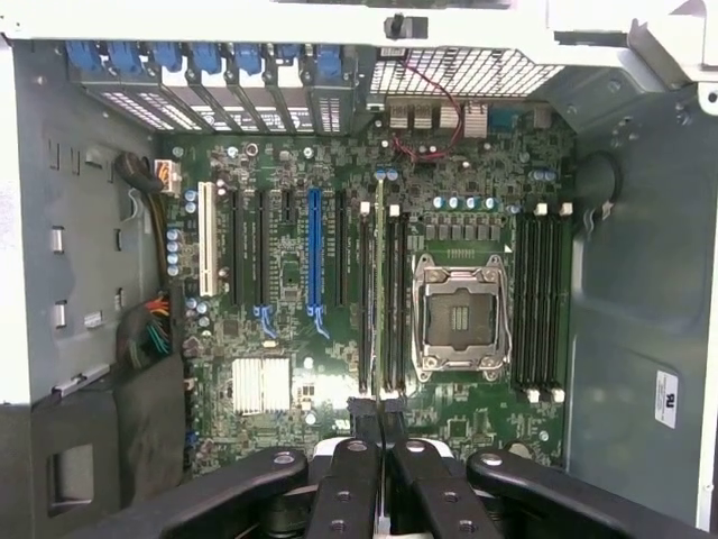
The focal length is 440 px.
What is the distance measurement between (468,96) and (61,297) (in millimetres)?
280

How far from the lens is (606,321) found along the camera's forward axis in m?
0.312

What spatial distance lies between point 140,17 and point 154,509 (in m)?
0.196

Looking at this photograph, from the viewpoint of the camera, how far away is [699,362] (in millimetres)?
222

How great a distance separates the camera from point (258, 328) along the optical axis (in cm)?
35.0

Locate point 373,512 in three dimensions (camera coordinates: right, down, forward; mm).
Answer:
(3, 42, 78)

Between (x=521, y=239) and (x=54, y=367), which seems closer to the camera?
(x=54, y=367)

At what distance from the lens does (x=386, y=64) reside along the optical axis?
254 millimetres

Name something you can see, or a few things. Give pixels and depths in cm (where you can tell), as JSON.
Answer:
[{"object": "silver square processor socket", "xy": [462, 314], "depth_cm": 35.3}, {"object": "ram", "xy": [379, 281]}]

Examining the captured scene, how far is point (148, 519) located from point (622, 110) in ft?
0.956

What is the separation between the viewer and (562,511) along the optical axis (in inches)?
3.31

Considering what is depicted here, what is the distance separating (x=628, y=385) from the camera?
28.4cm

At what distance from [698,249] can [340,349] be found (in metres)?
0.240

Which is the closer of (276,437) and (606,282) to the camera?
(606,282)

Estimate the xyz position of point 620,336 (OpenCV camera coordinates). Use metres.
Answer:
(0.176, 0.041, 0.293)

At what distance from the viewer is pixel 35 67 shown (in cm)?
20.5

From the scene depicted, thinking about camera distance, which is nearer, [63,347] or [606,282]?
[63,347]

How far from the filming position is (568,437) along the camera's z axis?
359 millimetres
